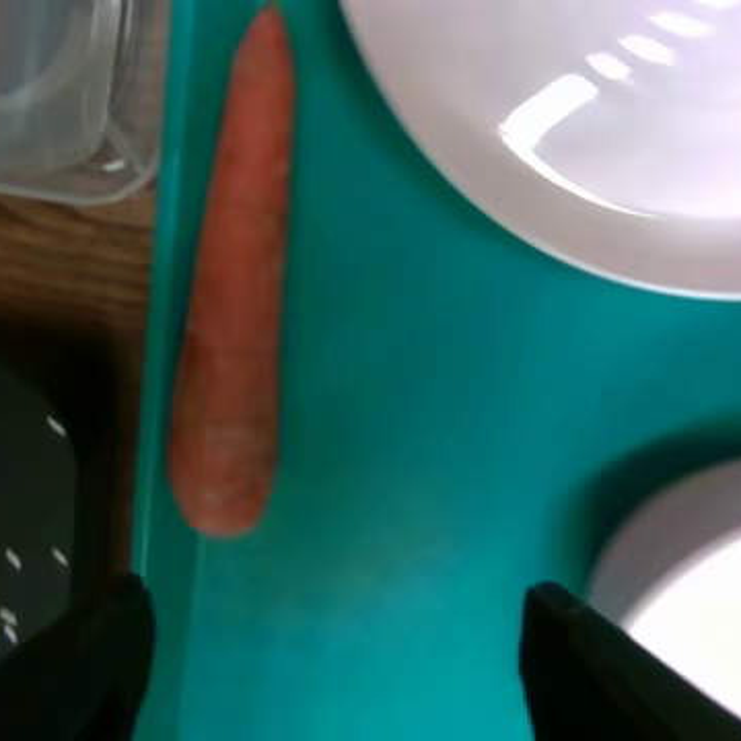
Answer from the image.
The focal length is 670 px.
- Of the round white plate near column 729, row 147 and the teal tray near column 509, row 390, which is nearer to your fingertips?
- closer: the teal tray
